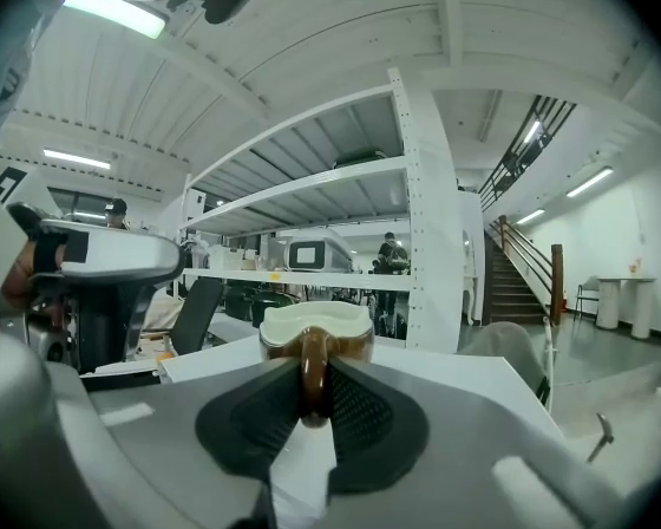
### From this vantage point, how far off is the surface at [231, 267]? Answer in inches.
About 62.1 in.

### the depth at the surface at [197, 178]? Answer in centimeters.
It's roughly 128.7 cm from the lens.

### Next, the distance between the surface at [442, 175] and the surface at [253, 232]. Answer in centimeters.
I'd say 165.7 cm.

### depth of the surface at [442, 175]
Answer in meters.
Estimated at 0.869 m.

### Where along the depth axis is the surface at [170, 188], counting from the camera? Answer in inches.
119.5 in.

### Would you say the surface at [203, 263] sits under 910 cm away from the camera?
Yes.

